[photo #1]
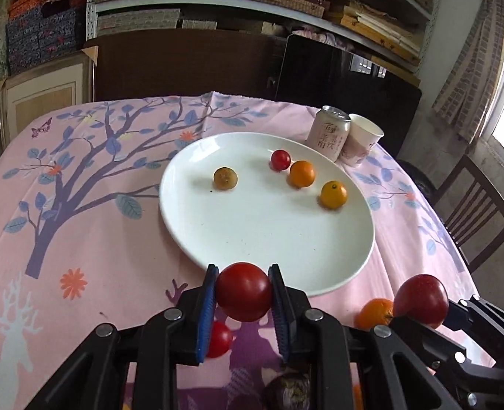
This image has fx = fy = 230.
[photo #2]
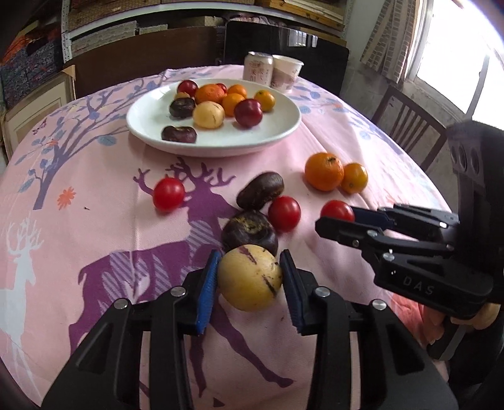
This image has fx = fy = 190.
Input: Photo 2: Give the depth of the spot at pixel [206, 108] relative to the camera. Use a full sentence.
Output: Relative to the camera, the spot at pixel [206, 108] sits at a depth of 22.2 cm.
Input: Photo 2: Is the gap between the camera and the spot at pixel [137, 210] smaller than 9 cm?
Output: No
